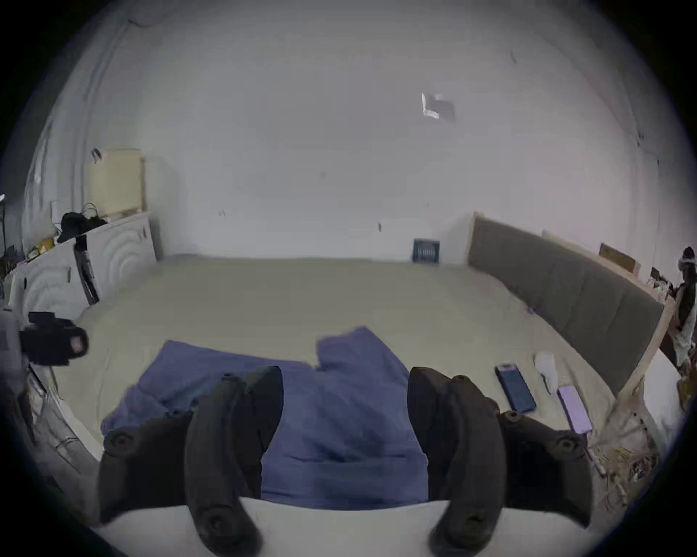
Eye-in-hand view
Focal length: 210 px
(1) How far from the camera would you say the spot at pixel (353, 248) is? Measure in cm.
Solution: 121.4
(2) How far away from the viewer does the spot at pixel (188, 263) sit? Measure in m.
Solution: 1.066
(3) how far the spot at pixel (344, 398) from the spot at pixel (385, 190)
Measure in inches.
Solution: 42.1
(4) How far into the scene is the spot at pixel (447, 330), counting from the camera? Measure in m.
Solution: 0.564
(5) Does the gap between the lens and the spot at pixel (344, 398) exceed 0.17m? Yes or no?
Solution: Yes
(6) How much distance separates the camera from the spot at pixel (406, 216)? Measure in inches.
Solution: 46.0
